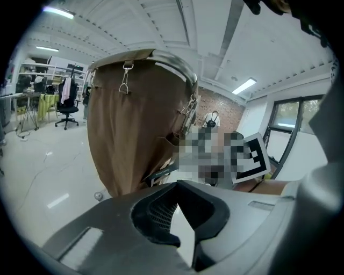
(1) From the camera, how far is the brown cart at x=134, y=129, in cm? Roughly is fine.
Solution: 15 cm
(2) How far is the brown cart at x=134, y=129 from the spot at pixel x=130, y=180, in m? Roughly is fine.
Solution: 0.16 m
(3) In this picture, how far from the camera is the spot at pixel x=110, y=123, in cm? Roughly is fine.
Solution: 21 cm
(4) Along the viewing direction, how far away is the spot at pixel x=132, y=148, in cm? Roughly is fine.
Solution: 17 cm
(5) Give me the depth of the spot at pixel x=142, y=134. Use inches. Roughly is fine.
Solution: 6 in
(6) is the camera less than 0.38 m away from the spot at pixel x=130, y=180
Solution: Yes
